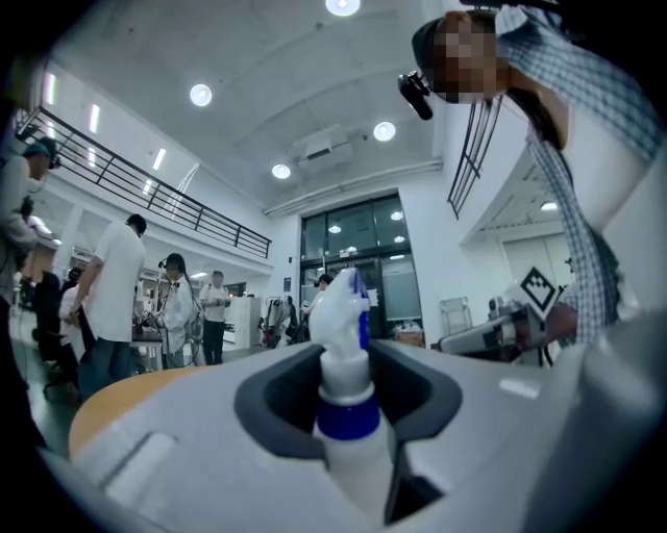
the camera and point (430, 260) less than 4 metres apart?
yep
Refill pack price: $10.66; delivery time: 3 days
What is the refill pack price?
It is $10.66
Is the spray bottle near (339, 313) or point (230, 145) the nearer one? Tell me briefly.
Pretty sure it's the spray bottle near (339, 313).
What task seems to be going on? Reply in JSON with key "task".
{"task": "gripping a bottle"}
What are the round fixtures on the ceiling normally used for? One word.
Lighting
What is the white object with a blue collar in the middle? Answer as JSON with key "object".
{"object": "spray bottle"}
